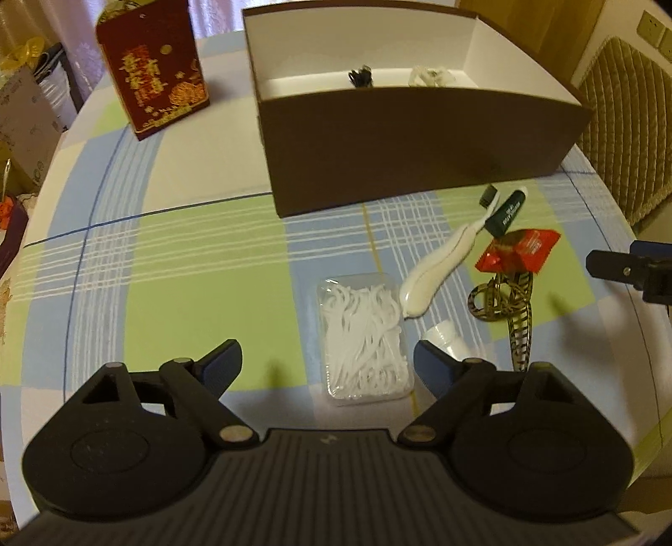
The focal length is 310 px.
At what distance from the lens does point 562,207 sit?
0.290 metres

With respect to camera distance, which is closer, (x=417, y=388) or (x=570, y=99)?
(x=417, y=388)

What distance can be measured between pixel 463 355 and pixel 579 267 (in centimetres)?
19.5

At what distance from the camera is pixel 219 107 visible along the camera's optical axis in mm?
349

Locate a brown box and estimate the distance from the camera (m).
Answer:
[420, 139], 0.221 m

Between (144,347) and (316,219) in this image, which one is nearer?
(144,347)

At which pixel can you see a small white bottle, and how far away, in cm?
[445,338], 19.7 cm

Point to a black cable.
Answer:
[360, 77]

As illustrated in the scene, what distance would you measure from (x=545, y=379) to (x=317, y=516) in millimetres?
79

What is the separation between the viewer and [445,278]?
0.246m

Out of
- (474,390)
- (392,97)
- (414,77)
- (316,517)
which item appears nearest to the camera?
(316,517)

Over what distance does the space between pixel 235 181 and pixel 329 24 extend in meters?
0.246

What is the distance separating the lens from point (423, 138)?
0.723 feet

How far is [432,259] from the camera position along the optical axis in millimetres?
237

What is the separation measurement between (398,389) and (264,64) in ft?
1.336

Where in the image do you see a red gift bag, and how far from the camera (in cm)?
(153,67), 25.2 cm

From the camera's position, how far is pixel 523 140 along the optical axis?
24.2 cm

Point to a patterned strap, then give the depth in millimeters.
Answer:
[510,303], 223 millimeters

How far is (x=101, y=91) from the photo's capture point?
0.395m

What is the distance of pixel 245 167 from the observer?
0.299 meters

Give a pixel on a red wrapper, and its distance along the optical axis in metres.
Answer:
(521, 250), 0.210 metres

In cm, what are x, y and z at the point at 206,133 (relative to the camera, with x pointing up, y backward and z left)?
(15.9, -32.5, 14.3)

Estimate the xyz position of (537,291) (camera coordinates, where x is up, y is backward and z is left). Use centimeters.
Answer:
(-2.2, -24.1, -19.2)
